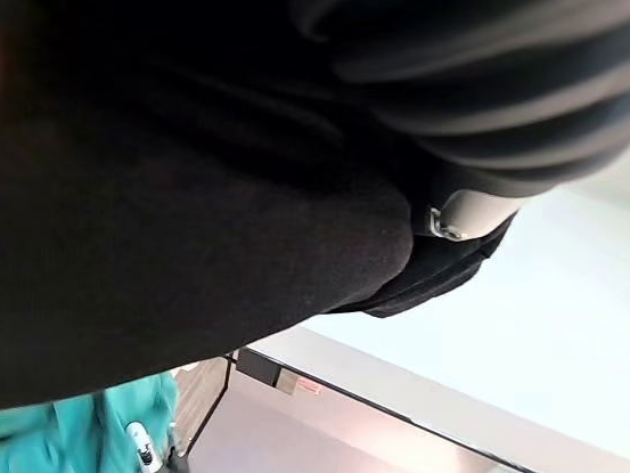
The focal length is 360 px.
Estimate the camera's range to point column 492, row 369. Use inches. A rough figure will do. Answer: 45 inches.
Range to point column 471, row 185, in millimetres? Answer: 82 millimetres.
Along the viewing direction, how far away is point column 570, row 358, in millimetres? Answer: 1163 millimetres.
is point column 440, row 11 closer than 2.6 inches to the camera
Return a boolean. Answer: True
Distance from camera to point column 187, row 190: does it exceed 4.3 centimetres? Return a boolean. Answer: True
